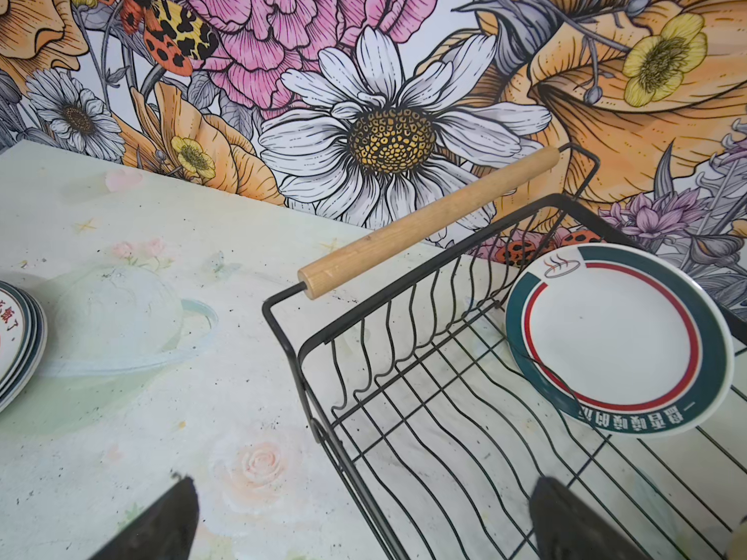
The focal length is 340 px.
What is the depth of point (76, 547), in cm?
27.4
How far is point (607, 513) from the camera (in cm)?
31.7
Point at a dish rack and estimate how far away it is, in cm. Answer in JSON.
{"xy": [437, 431], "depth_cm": 34.8}
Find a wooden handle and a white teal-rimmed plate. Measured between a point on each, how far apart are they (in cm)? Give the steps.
Wooden handle: at (353, 259), depth ≈ 20.1 cm
White teal-rimmed plate: at (618, 334), depth ≈ 30.9 cm
Gap in the image plane ≈ 24.4 cm
Depth gap = 30.9 − 20.1 = 10.8 cm
Distance = √(gap in the image plane² + depth gap²) = √(24.4² + 10.8²) = 26.7 cm
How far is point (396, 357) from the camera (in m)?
0.39
